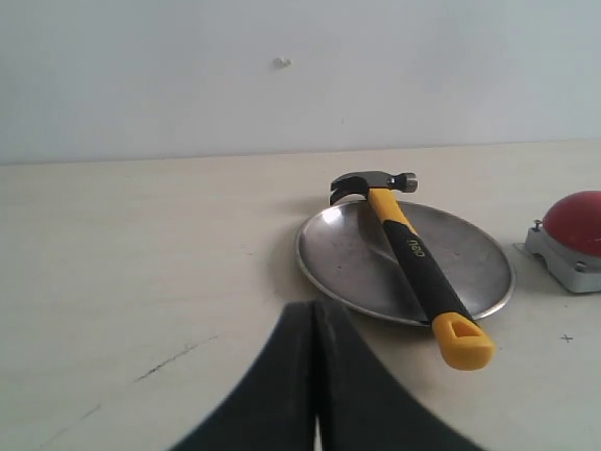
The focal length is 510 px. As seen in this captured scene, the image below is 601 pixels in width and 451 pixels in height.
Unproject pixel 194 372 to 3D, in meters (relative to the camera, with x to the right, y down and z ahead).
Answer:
(-0.076, 0.105, 0.376)

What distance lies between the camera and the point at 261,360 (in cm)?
9.0

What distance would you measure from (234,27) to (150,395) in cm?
43.2

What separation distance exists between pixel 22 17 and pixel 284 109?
1.033 feet

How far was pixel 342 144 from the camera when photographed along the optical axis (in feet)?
2.388

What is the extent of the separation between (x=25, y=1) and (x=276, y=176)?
1.095 feet

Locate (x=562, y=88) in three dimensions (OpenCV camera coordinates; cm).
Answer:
(38.6, -20.3, 74.9)

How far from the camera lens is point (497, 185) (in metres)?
0.655

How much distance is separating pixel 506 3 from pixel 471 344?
0.507 meters

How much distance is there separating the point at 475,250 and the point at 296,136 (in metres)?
0.304

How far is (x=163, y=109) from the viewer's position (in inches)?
25.45

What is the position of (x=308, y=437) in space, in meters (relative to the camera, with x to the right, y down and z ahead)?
(0.001, 0.029, 0.073)

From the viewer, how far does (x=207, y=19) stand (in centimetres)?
59.5

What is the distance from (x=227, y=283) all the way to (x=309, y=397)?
381 millimetres

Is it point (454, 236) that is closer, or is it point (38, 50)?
point (454, 236)

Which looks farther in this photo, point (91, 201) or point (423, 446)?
point (91, 201)

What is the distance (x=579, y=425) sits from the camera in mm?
351

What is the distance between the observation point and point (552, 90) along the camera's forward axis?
2.453 ft

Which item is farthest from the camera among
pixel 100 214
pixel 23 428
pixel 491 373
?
pixel 100 214

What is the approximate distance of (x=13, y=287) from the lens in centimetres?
44.5

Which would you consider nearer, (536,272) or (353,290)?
(353,290)

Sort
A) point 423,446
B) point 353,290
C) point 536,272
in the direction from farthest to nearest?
1. point 536,272
2. point 353,290
3. point 423,446

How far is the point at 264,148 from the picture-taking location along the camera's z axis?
0.706 metres
